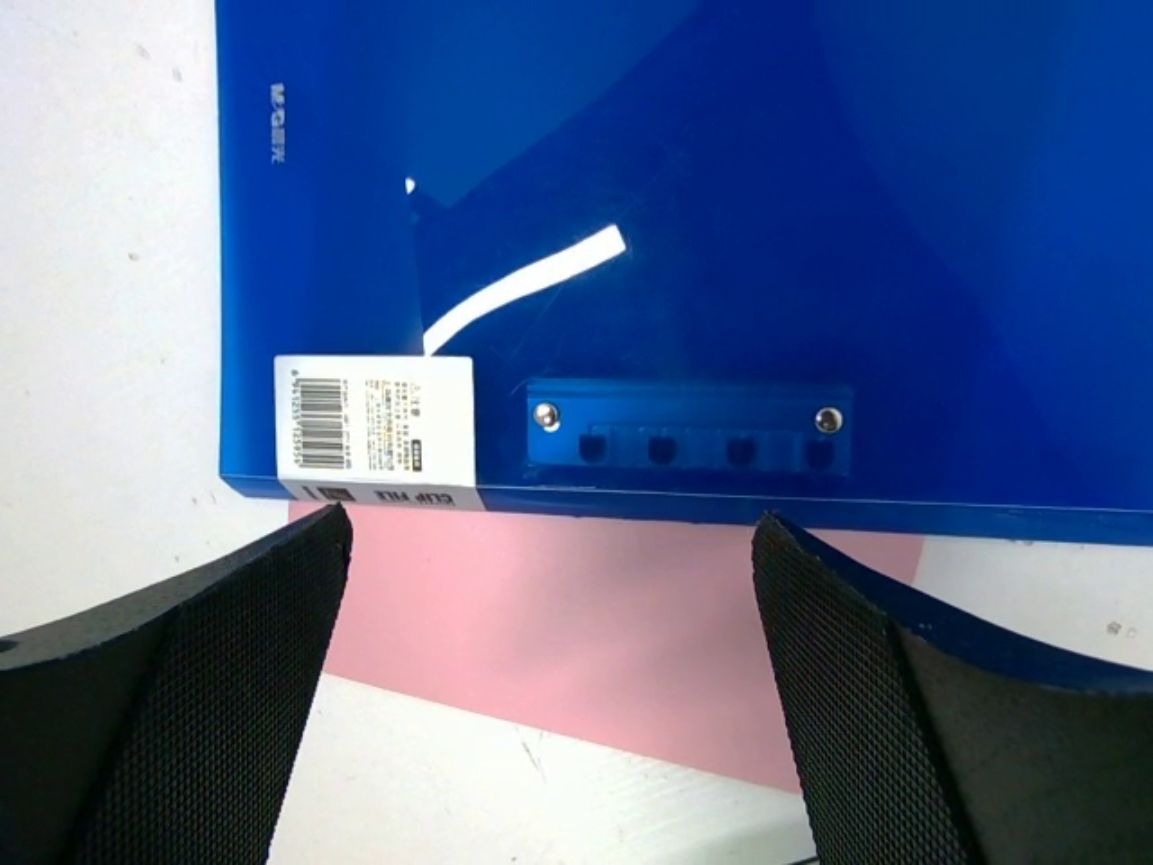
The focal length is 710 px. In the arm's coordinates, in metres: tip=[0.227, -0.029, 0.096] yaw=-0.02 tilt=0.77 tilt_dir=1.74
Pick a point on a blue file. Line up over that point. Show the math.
Blue file: at (721, 217)
Where the gripper would land: (600, 462)
Gap right in the picture ≈ 0.035 m
Gap up in the picture ≈ 0.077 m
Picture right, in the arm's axes = (cos(yaw), sin(yaw)) = (cos(-0.02), sin(-0.02)) = (1.000, -0.020)
Picture up, in the arm's axes = (-sin(yaw), cos(yaw)) = (0.020, 1.000)
Move = gap right × picture right + gap up × picture up = 0.035 × (1.000, -0.020) + 0.077 × (0.020, 1.000) = (0.037, 0.076) m
Goal = tip + move = (0.227, -0.029) + (0.037, 0.076) = (0.264, 0.047) m
Distance to move = √(0.037² + 0.076²) = 0.085 m
Already lined up (within 0.02 m)? 0.085 ≥ 0.02, so no
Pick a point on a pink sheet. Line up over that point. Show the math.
Pink sheet: at (577, 613)
Where the gripper would land: (600, 462)
Gap right in the picture ≈ -0.009 m
Gap up in the picture ≈ -0.055 m
Picture right, in the arm's axes = (cos(yaw), sin(yaw)) = (cos(-0.02), sin(-0.02)) = (1.000, -0.020)
Picture up, in the arm's axes = (-sin(yaw), cos(yaw)) = (0.020, 1.000)
Move = gap right × picture right + gap up × picture up = -0.009 × (1.000, -0.020) + (-0.055) × (0.020, 1.000) = (-0.010, -0.055) m
Goal = tip + move = (0.227, -0.029) + (-0.010, -0.055) = (0.217, -0.084) m
Distance to move = √((-0.010)² + (-0.055)²) = 0.056 m
Already lined up (within 0.02 m)? 0.056 ≥ 0.02, so no
